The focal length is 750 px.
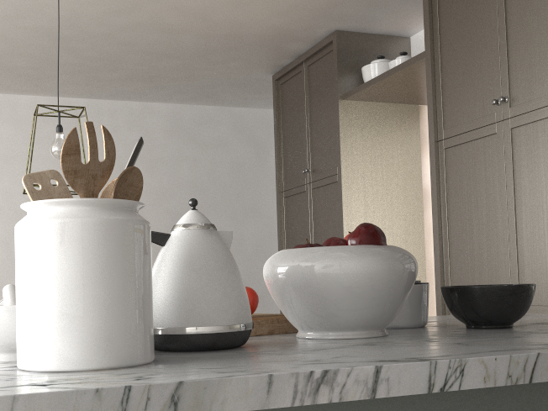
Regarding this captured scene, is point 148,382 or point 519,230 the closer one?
point 148,382

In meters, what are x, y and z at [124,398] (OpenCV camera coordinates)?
(-0.15, 0.19, 0.74)

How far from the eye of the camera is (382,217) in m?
4.67

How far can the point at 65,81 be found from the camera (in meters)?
5.61

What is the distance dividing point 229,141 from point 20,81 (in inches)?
72.2

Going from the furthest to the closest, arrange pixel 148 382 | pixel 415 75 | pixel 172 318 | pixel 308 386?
pixel 415 75, pixel 172 318, pixel 308 386, pixel 148 382

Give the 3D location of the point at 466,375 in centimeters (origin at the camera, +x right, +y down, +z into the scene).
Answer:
(23, 20, 89)

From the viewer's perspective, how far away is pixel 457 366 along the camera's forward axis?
89 centimetres

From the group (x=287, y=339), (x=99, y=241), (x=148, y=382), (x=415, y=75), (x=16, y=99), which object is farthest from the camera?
(x=16, y=99)

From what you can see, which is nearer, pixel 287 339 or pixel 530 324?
pixel 287 339

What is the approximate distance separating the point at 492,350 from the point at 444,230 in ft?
8.92

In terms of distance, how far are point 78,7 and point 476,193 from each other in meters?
2.37

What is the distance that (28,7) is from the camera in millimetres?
4141

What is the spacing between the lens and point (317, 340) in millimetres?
1226

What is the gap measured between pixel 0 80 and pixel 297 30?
232 cm

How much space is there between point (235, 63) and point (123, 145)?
141 cm

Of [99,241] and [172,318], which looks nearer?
[99,241]

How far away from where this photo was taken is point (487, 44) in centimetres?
338

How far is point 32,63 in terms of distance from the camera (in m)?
5.13

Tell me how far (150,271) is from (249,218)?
18.3ft

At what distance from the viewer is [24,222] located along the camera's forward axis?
912 mm

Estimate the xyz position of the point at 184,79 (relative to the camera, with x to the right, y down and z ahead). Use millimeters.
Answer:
(-676, -948, 5671)

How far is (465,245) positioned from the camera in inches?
138
